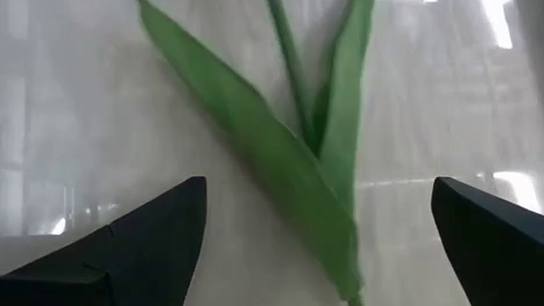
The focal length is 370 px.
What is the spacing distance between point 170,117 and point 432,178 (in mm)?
89

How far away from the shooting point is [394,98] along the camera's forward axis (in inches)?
5.04

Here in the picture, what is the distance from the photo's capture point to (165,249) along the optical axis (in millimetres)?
78

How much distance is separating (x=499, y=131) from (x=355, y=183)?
0.065 metres

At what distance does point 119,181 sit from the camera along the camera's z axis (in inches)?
4.09

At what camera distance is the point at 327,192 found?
11.0cm

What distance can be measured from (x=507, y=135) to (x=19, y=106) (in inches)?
6.34

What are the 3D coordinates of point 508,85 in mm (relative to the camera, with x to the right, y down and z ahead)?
(94, -27, 141)

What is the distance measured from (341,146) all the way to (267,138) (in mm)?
24

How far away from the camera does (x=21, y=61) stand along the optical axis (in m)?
0.102

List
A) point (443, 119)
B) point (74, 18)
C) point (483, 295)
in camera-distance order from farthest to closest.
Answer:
point (443, 119) > point (74, 18) > point (483, 295)

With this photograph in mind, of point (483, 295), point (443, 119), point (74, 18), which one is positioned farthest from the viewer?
point (443, 119)

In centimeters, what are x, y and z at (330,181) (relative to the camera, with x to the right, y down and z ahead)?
(1.8, 0.8, 11.4)

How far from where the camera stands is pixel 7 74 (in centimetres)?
10.0

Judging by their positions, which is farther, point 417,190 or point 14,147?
point 417,190

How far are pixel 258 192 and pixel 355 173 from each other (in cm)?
3.2

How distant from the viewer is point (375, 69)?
12.8 cm

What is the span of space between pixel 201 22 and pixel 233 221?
61 mm

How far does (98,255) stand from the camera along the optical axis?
0.065m

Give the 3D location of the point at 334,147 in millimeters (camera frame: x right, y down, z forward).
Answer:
(20, -2, 115)

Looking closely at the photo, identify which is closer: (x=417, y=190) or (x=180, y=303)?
(x=180, y=303)

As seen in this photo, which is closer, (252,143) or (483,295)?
(483,295)

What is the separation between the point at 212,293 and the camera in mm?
106
